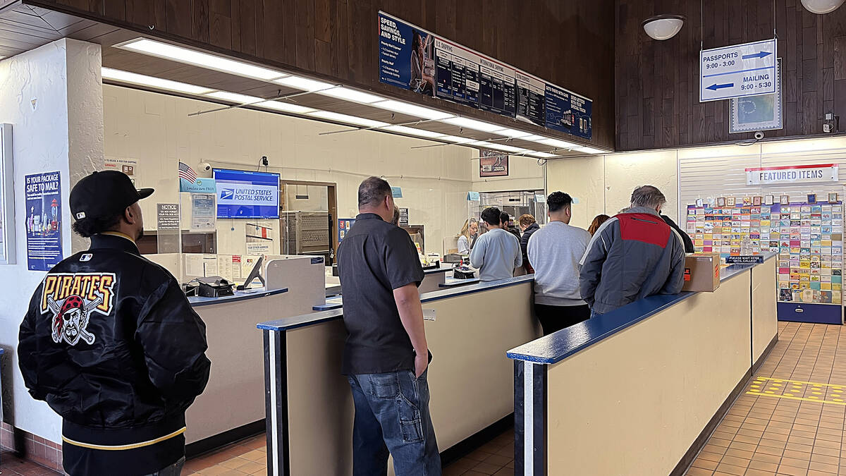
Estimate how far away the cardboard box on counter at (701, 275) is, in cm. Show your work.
Edges: (701, 253), (701, 292)
True size ≈ 22.7 cm
Size in pixels = 292 − 253 = 39 px
Focal length ≈ 640 px
Depth = focal length × true size ÷ size in pixels = 640 × 22.7 ÷ 39 = 372.5 cm
